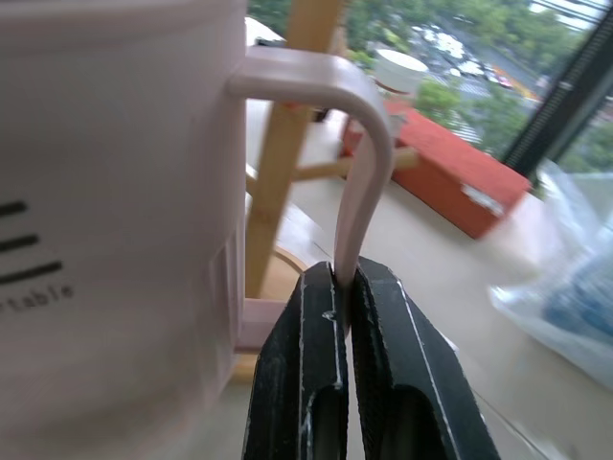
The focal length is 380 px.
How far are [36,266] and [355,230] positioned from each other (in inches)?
2.32

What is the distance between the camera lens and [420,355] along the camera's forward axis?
2.45 inches

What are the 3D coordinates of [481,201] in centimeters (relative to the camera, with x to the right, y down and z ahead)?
(19.3, -3.0, 40.5)

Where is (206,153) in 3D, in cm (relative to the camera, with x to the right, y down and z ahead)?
(-1.8, -1.4, 7.2)

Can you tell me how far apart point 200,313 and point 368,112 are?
0.061 m

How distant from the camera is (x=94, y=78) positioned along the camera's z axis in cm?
6.1

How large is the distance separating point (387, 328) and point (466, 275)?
0.331 m

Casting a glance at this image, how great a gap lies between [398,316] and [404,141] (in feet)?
1.325

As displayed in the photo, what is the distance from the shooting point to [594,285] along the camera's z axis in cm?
28.9

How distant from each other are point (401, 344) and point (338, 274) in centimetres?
2.4

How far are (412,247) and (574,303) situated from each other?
140mm

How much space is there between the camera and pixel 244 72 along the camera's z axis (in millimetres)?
67

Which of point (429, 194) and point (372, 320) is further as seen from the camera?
point (429, 194)

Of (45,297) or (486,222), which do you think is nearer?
(45,297)

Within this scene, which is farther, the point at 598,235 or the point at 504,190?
the point at 504,190

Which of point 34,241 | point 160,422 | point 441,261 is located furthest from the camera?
point 441,261

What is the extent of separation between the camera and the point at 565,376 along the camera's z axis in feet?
0.940

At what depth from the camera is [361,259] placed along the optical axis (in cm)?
8.6

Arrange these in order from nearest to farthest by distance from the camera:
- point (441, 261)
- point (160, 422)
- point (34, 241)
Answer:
point (34, 241)
point (160, 422)
point (441, 261)

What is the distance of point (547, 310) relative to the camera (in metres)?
0.309

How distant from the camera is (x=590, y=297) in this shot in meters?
0.292

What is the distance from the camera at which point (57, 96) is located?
61mm

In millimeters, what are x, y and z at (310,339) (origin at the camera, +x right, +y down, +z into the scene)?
(2, 19, 64)
